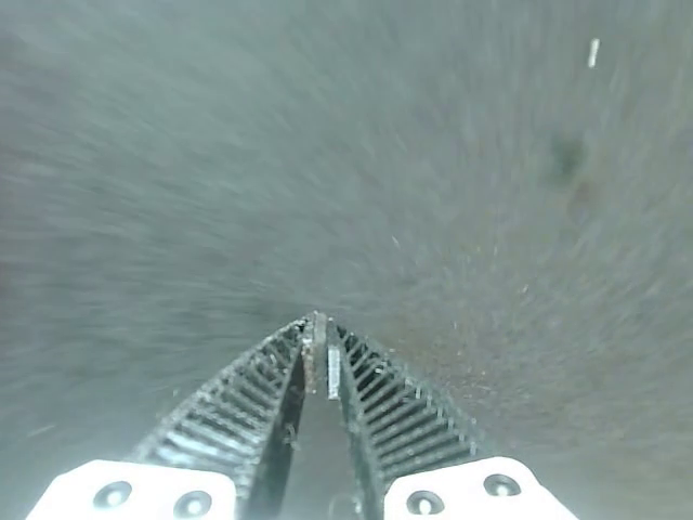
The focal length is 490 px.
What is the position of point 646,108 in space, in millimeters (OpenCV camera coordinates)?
(81, -38, 131)

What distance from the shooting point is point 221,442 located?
0.278 feet

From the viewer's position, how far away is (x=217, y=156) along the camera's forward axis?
0.136 metres

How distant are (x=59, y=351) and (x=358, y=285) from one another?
9.4 centimetres

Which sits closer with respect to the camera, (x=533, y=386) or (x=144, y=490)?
(x=144, y=490)

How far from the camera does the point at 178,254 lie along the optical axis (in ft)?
0.467

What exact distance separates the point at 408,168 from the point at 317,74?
35 mm

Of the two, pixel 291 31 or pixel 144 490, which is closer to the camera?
pixel 144 490

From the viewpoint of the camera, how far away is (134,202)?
0.139 meters

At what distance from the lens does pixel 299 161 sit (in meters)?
0.136

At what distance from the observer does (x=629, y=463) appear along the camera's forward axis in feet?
0.520

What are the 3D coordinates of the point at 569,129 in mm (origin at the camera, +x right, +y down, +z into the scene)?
(61, -33, 132)

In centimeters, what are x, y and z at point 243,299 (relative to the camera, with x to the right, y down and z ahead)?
(-2.9, 1.4, 14.5)

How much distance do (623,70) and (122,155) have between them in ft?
0.444

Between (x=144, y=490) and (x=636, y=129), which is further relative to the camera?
(x=636, y=129)

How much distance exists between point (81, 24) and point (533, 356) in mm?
157

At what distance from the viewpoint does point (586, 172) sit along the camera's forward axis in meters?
0.136

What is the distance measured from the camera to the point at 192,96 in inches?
5.21

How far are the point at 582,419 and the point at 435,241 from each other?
0.247ft

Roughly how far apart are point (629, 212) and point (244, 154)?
0.357ft

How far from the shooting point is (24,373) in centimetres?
15.2
